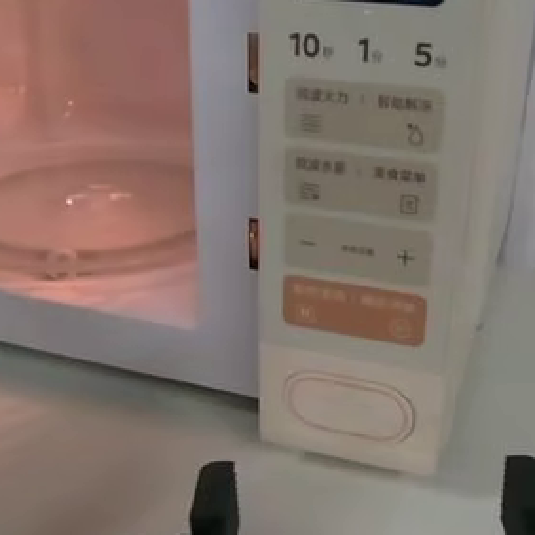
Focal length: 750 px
Estimate the actual length of the button.
a. 0.100 m b. 0.056 m c. 0.176 m d. 0.311 m
-> b
